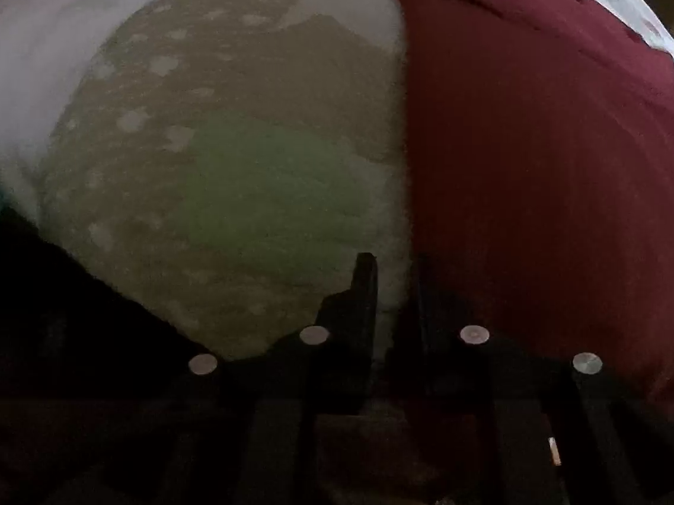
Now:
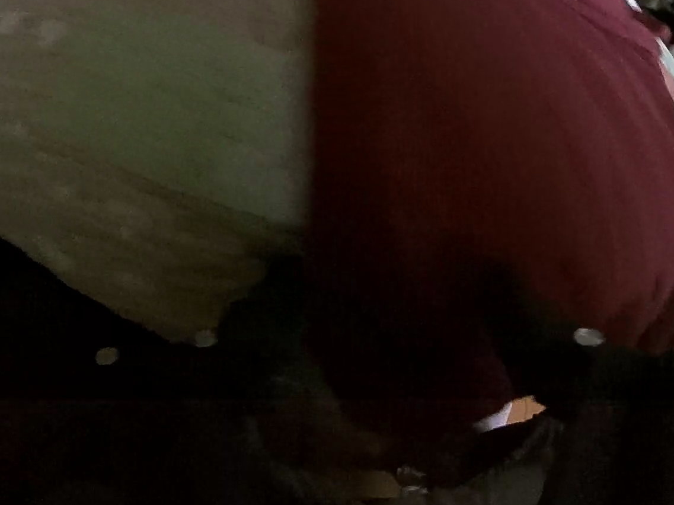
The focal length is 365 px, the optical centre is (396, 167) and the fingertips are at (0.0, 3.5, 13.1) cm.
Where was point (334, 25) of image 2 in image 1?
[421, 139]
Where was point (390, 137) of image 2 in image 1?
[467, 241]
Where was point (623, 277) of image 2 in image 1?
[652, 339]
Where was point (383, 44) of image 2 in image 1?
[462, 157]
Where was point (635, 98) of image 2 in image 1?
out of view
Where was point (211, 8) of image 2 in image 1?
[319, 120]
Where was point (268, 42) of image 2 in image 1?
[369, 156]
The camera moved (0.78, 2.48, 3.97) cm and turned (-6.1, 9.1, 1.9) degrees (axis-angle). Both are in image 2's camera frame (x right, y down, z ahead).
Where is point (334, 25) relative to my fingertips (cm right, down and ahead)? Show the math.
In image 1: (421, 139)
Lens distortion: too large to triangulate
Depth by eye ≈ 13.7 cm
Right of the camera ≈ -2.5 cm
Down from the camera ≈ -5.7 cm
From the fingertips = (right, down, depth) − fingertips = (-2.5, -5.7, 13.7) − (0.0, 3.5, 13.1) = (-2.5, -9.2, 0.6) cm
Between the fingers? no
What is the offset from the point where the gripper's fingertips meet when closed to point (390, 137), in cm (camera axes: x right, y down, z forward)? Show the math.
In image 1: (467, 241)
Lens distortion: small
Without the rotation = (467, 241) rotated by (6.1, -9.1, -1.9) degrees = (409, 199)
Shift in y = 199 − 137 = 62 px
Pixels from centre = 199 − 167 = 32 px
Depth = (focal length × move down − pixels from centre × move ahead) / shift = (365 × 2.48 − 32 × 3.97) / 62 = (905.2 − 127.04) / 62 = 778.16 / 62 = 12.6 cm
Right of the camera = (x − centre x) × depth / focal length = (390 − 396) × 12.6 / 365 = -0.2 cm
Down from the camera = (y − centre y) × depth / focal length = (137 − 167) × 12.6 / 365 = -1.0 cm
From the fingertips = (right, down, depth) − fingertips = (-0.2, -1.0, 12.6) − (0.0, 3.5, 13.1) = (-0.2, -4.5, -0.5) cm
Between the fingers? no
